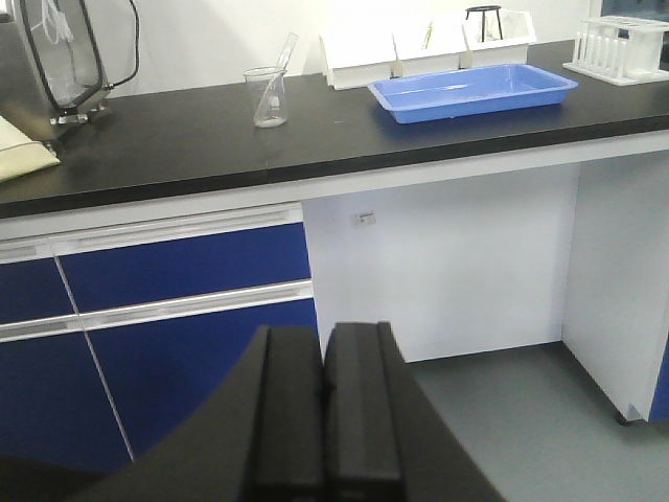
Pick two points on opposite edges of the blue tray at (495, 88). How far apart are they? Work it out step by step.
Real size ~ 32.3 cm
Opposite edges: (381, 103), (566, 79)
Size in pixels = sqrt((566 - 381)**2 + (103 - 79)**2) = 187 px
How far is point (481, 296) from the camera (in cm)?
133.9
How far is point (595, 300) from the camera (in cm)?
122.7
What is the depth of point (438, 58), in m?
1.152
